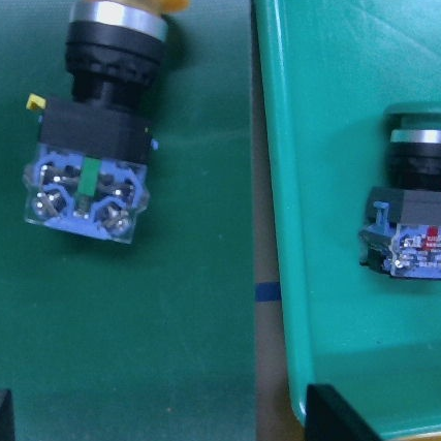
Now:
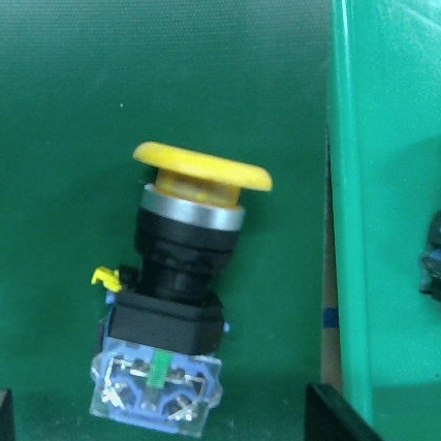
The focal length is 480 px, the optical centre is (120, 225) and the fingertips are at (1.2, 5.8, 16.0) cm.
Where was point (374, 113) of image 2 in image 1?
[311, 96]
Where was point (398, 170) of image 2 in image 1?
[334, 151]
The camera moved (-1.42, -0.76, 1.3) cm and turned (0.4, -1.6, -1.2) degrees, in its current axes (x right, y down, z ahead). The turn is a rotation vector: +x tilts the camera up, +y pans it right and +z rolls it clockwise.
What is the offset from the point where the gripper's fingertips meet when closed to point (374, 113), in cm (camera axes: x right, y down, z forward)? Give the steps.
Same point in image 1: (311, 96)
Lens distortion: small
Corrected for the turn = (311, 96) rotated by (-0.4, 1.6, 1.2) degrees = (329, 102)
Parallax in x = 329 - 374 = -45 px
Pixels from centre = 329 - 120 = 209 px
Depth = (focal length * move right - pixels from centre * move ahead) / parallax = (480 * (-1.42) - 209 * 1.3) / (-45) = (-681.6 - 271.7) / (-45) = -953.3 / (-45) = 21.2 cm
Right of the camera = (x - centre x) * depth / focal length = (374 - 120) * 21.2 / 480 = 11.2 cm
Down from the camera = (y - centre y) * depth / focal length = (113 - 225) * 21.2 / 480 = -4.9 cm
Offset = (right, down, depth) - fingertips = (11.2, -4.9, 21.2) - (1.2, 5.8, 16.0) = (10.0, -10.7, 5.2) cm
Between the fingers? no
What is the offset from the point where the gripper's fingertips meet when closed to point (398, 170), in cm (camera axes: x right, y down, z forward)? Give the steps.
Same point in image 1: (334, 151)
Lens distortion: small
Corrected for the turn = (334, 151) rotated by (-0.4, 1.6, 1.2) degrees = (352, 158)
Parallax in x = 352 - 398 = -46 px
Pixels from centre = 352 - 120 = 232 px
Depth = (focal length * move right - pixels from centre * move ahead) / parallax = (480 * (-1.42) - 232 * 1.3) / (-46) = (-681.6 - 301.6) / (-46) = -983.2 / (-46) = 21.4 cm
Right of the camera = (x - centre x) * depth / focal length = (398 - 120) * 21.4 / 480 = 12.4 cm
Down from the camera = (y - centre y) * depth / focal length = (170 - 225) * 21.4 / 480 = -2.5 cm
Offset = (right, down, depth) - fingertips = (12.4, -2.5, 21.4) - (1.2, 5.8, 16.0) = (11.2, -8.3, 5.4) cm
Between the fingers? no
